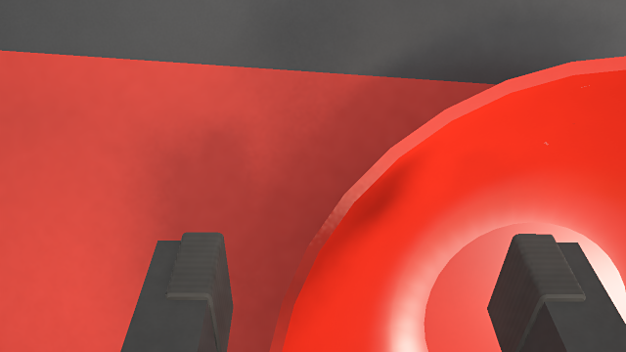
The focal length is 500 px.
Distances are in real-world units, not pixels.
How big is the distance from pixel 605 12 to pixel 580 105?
0.050 metres

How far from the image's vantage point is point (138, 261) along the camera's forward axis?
0.173 metres

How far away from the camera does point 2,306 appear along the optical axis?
0.175 meters

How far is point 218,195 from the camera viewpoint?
0.169m

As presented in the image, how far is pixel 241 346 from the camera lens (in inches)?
7.01

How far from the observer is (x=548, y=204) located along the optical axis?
0.543 feet

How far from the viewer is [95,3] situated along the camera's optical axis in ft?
0.523

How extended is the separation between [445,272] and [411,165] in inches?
2.14

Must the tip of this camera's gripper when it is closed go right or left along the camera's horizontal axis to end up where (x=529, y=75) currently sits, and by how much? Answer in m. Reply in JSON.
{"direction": "right", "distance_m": 0.037}

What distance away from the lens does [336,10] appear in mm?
160

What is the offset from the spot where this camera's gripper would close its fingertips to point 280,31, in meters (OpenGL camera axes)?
(-0.022, 0.068, -0.048)

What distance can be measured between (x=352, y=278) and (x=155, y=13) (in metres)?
0.104

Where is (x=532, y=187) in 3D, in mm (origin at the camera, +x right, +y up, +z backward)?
(72, -4, -163)

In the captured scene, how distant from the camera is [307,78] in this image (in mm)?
163

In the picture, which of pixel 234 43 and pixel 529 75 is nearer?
pixel 529 75

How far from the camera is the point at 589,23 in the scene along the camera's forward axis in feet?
0.530

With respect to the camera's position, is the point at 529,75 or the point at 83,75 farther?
the point at 83,75

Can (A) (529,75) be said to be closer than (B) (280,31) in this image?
Yes

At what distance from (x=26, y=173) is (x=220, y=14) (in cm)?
8.4

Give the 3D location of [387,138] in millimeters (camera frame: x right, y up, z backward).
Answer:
(25, 13, -166)

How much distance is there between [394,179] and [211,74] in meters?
0.071

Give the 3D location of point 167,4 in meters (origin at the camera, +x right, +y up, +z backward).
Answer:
(-0.046, 0.055, -0.160)

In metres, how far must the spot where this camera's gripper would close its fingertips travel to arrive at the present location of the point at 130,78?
0.102

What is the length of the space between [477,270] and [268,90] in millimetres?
93
